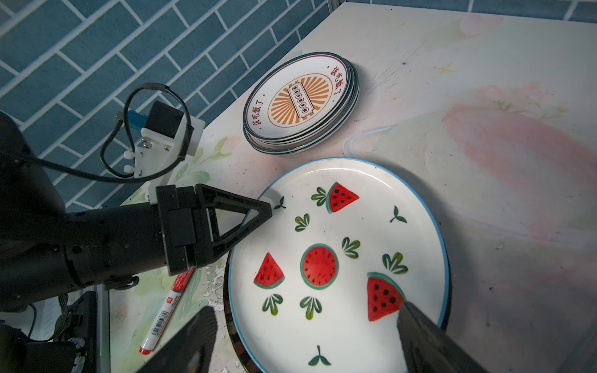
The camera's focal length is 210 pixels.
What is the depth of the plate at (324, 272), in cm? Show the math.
True size ~ 21.5 cm
Edge pixels: (227, 265), (447, 264)
Apparent size = sqrt((447 - 227)**2 + (265 - 264)**2) = 220 px
Distance = focal length * true size / apparent size = 210 * 21.5 / 220 = 20.5 cm
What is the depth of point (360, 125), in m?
0.308
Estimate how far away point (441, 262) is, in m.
0.168
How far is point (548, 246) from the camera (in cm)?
17.4
